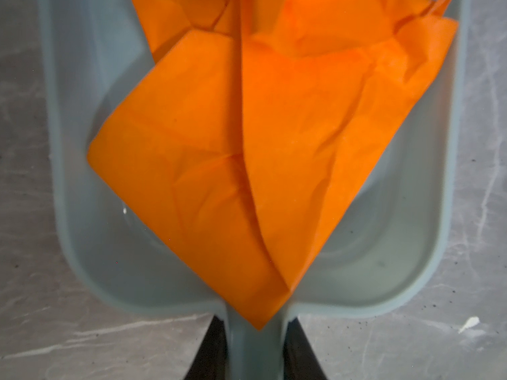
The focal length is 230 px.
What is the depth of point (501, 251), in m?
0.119
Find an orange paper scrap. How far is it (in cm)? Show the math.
Location: (243, 142)
Endpoints: (140, 20), (369, 172)
Apparent size = √((369 - 140)² + (172 - 20)²) = 275 px
Physical size ≈ 8.4 cm
Distance from the camera = focal length · physical size / apparent size = 230 · 8.4 / 275 = 7.0 cm
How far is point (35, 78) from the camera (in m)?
0.080
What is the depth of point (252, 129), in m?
0.066
